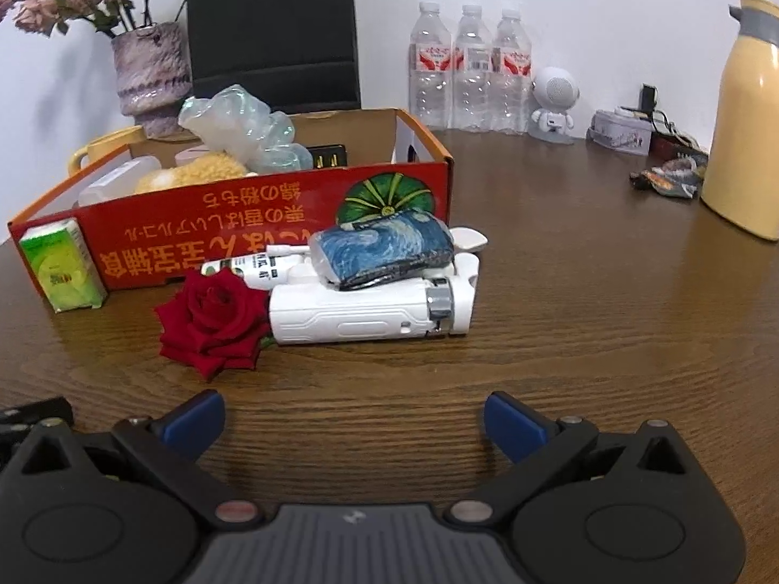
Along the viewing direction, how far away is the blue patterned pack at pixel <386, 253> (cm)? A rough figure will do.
approx. 19 cm

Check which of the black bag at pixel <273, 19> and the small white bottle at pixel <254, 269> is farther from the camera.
the black bag

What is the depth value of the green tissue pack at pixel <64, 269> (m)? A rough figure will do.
approx. 0.22 m

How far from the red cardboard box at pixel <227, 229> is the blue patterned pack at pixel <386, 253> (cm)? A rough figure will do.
approx. 11 cm

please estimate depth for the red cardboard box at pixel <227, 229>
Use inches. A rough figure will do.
approx. 9 in

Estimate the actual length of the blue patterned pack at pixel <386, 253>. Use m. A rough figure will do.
approx. 0.07 m

